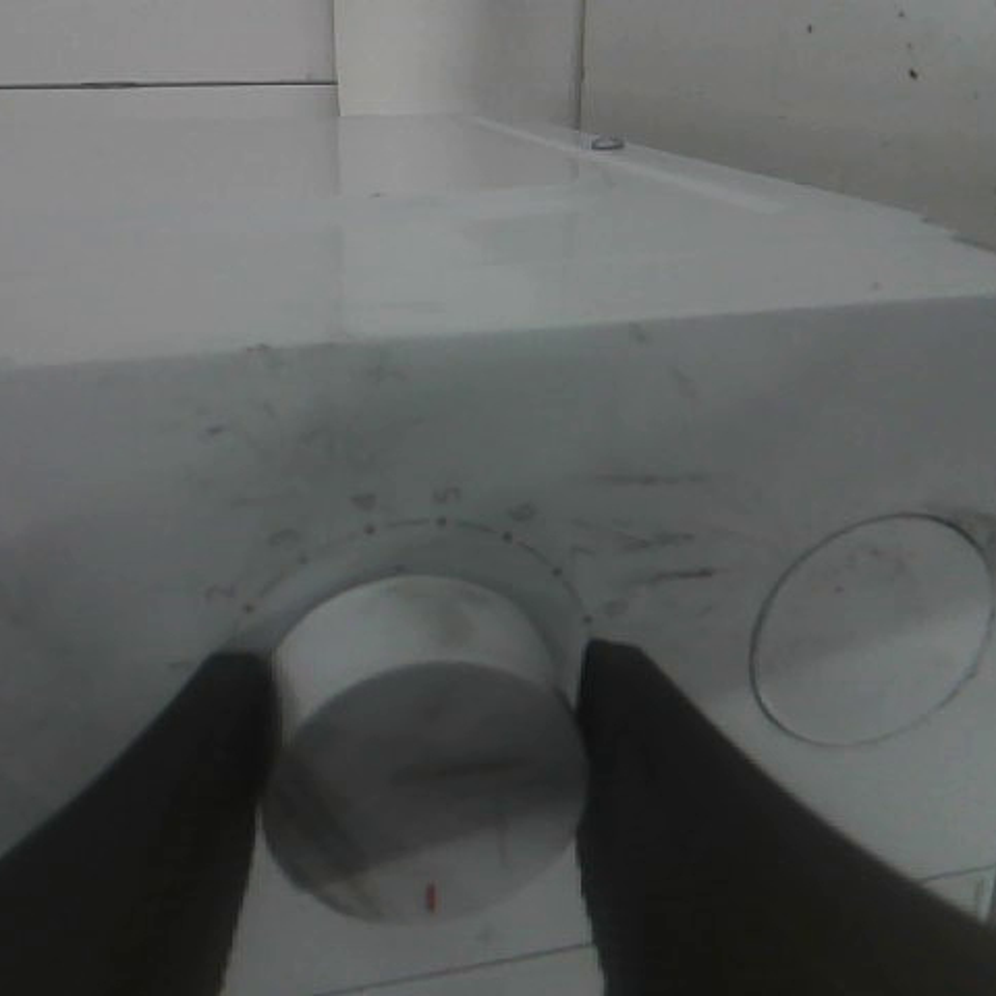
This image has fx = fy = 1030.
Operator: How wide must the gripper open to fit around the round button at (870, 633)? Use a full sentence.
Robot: The round button at (870, 633) measures 36mm across.
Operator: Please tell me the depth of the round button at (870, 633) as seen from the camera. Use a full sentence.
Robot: The depth of the round button at (870, 633) is 139mm.
